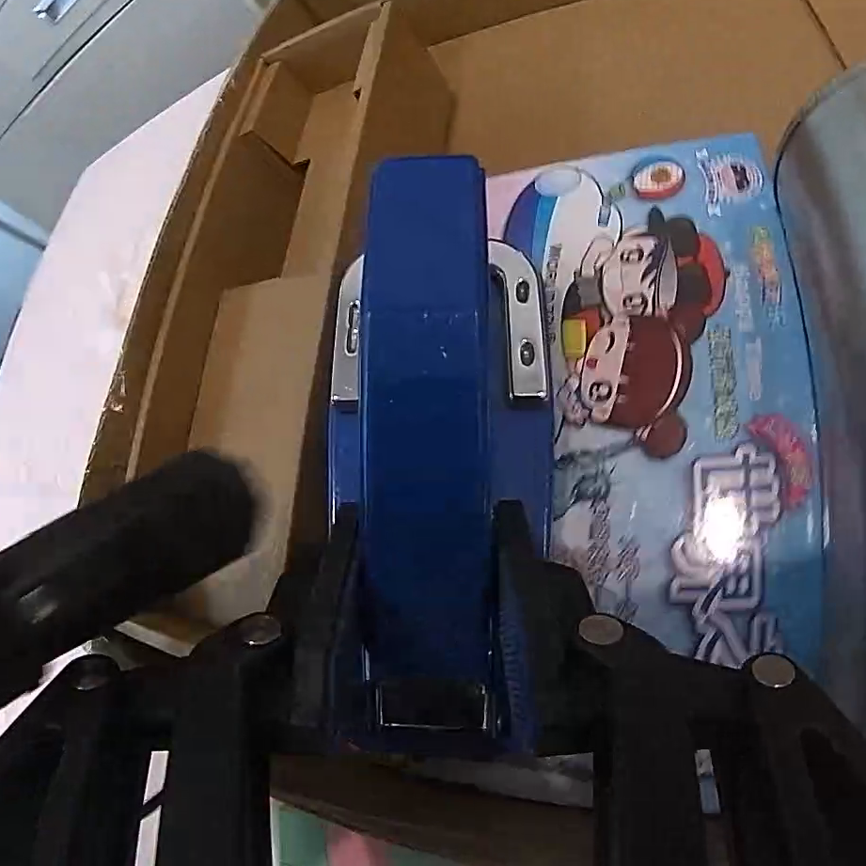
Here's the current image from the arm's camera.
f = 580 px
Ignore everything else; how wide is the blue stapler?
53mm.
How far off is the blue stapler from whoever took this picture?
118mm.
